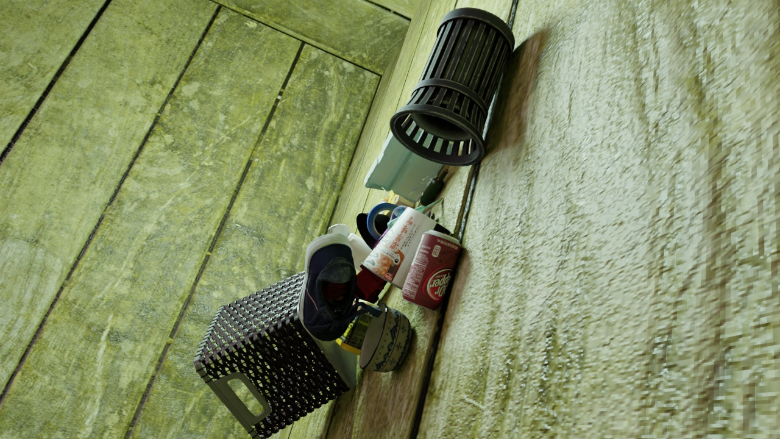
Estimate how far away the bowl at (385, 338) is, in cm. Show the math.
Opposite edges: (398, 310), (374, 371)
True size ≈ 11.0 cm
Size in pixels = √((398 − 374)² + (371 − 310)²) = 66 px
Focal length ≈ 560 px
Distance from the camera = focal length × true size ÷ size in pixels = 560 × 11.0 ÷ 66 = 93.3 cm
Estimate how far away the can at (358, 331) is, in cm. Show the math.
Opposite edges: (370, 302), (346, 350)
True size ≈ 11.0 cm
Size in pixels = √((370 − 346)² + (350 − 302)²) = 54 px
Distance from the camera = focal length × true size ÷ size in pixels = 560 × 11.0 ÷ 54 = 114.1 cm
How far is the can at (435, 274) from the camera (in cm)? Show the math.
Opposite edges: (445, 233), (418, 304)
True size ≈ 11.6 cm
Size in pixels = √((445 − 418)² + (304 − 233)²) = 76 px
Distance from the camera = focal length × true size ÷ size in pixels = 560 × 11.6 ÷ 76 = 85.5 cm
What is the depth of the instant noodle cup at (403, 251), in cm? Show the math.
Opposite edges: (428, 216), (377, 275)
True size ≈ 13.2 cm
Size in pixels = √((428 − 377)² + (275 − 216)²) = 78 px
Distance from the camera = focal length × true size ÷ size in pixels = 560 × 13.2 ÷ 78 = 94.8 cm
